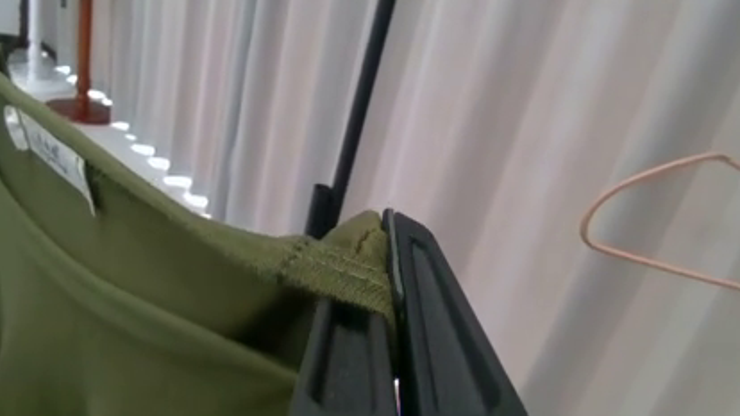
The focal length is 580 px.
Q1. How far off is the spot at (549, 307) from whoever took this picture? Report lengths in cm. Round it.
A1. around 129 cm

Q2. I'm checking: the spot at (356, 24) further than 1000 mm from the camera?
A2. yes

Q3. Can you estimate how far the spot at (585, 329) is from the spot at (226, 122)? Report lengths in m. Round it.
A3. around 1.46 m

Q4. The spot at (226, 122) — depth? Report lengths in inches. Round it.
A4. around 84 in

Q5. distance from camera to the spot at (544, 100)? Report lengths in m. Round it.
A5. around 1.28 m

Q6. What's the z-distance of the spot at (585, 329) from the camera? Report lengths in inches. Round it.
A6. around 48 in

